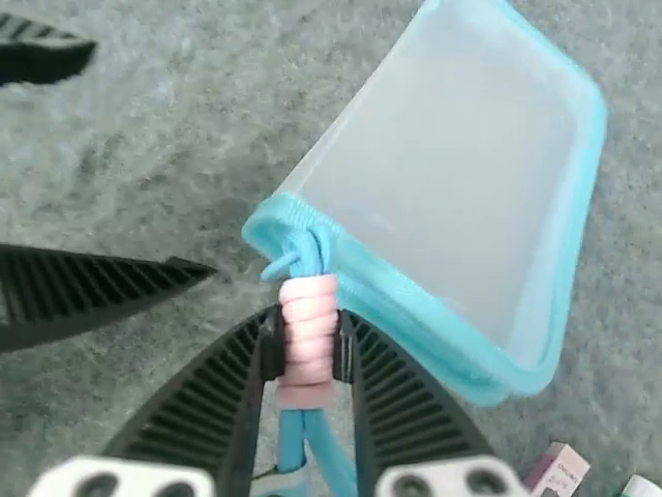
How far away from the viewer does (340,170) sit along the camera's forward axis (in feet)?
0.84

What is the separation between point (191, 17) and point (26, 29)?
0.553ft

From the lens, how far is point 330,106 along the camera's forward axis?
0.27 m

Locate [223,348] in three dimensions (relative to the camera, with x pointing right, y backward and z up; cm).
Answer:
(-2.6, -10.5, -2.2)

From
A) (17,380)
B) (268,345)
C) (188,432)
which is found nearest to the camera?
(188,432)

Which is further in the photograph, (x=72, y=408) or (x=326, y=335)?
(x=72, y=408)

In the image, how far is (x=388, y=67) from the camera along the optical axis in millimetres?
275

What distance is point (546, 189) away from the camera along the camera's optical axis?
0.28m

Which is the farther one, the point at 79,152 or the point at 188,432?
the point at 79,152

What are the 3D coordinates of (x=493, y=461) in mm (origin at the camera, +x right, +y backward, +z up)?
(25, -76, -34)

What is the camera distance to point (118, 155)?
24.5cm

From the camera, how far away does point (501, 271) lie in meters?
0.26

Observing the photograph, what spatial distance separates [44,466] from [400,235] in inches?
8.09

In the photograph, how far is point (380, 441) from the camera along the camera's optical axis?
0.278ft

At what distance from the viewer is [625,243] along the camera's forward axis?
0.28m

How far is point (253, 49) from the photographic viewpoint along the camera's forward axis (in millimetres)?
267

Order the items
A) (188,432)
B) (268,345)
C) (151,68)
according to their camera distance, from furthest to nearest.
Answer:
(151,68), (268,345), (188,432)

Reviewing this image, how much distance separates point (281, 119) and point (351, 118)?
1.54 inches

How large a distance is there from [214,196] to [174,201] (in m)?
0.02

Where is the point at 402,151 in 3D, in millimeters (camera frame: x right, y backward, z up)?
(36, -267, 56)

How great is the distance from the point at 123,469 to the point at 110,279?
0.169 ft

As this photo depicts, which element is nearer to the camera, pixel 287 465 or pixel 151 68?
pixel 287 465

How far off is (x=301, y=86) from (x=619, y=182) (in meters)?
0.20
